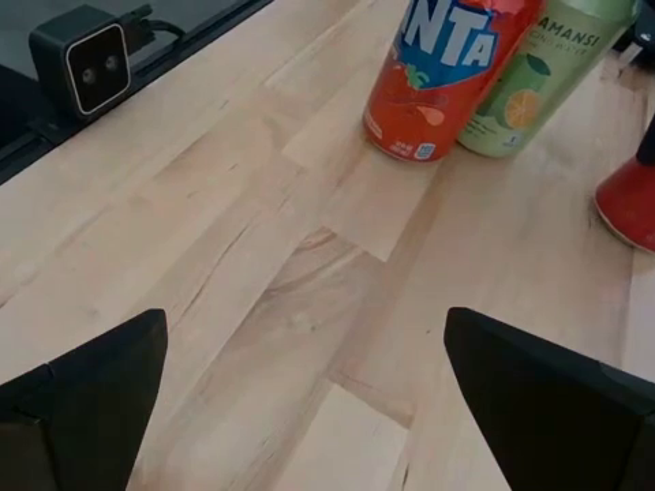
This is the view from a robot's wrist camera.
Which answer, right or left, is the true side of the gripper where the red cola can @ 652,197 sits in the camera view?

right

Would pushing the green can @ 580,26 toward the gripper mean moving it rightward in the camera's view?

no

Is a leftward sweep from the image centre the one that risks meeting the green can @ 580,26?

no

